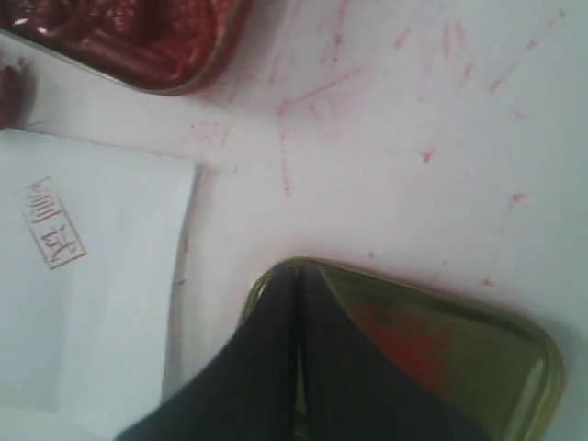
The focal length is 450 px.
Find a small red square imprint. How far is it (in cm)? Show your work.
Pixel: (56, 234)
Opposite edges: (31, 184), (68, 262)
Size in pixels = √((68 − 31)² + (262 − 184)²) = 86 px
Physical size ≈ 3.9 cm
Distance = focal length × physical size ÷ size in pixels = 450 × 3.9 ÷ 86 = 20.4 cm
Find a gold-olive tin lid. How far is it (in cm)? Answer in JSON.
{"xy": [459, 348], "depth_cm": 18.2}
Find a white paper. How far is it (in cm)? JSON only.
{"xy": [92, 293], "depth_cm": 21.2}
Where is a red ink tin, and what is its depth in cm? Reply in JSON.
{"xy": [138, 46], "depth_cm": 18.2}
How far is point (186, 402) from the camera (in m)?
0.069
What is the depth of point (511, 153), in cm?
17.8
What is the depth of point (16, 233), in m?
0.214
